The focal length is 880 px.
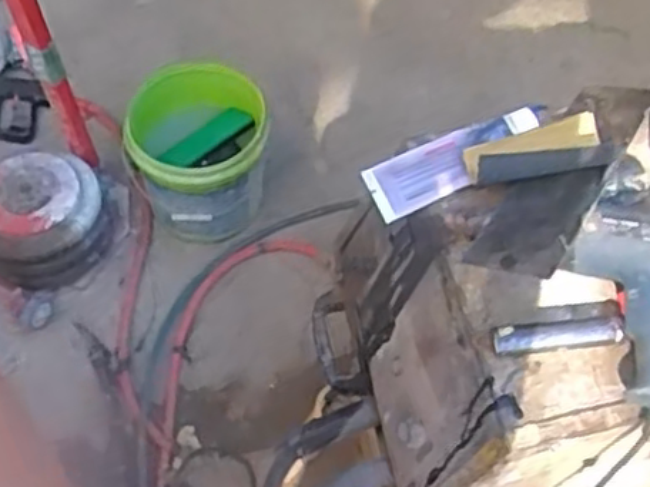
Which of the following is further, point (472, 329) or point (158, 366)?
point (158, 366)

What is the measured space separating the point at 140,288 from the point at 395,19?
2.983 feet

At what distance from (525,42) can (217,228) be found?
912 millimetres

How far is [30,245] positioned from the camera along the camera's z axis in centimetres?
158.4

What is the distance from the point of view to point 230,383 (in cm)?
158.5

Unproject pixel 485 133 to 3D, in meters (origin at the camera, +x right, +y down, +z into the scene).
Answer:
(0.171, -0.118, 0.928)

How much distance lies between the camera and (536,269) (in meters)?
0.781

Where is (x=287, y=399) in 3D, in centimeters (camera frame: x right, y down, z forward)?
(-6.6, 27.5, 154.8)

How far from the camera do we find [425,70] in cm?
199.7

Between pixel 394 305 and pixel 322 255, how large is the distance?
779 mm

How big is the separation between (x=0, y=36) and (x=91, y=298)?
0.701m

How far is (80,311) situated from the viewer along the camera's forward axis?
1668 mm

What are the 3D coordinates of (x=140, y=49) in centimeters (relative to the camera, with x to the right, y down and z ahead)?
(-40.0, -42.1, 191.4)

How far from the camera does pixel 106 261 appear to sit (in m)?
1.713

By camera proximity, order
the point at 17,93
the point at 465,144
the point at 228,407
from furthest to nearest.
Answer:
the point at 17,93 → the point at 228,407 → the point at 465,144

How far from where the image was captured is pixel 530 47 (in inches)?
81.38

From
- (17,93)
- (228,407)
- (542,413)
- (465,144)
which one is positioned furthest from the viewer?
(17,93)

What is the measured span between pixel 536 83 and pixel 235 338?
93.2cm

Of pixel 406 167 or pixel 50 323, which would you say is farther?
pixel 50 323

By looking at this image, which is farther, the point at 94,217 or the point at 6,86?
the point at 6,86

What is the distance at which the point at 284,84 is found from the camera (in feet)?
6.392

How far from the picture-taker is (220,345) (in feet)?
5.368

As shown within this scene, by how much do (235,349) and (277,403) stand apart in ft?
0.462
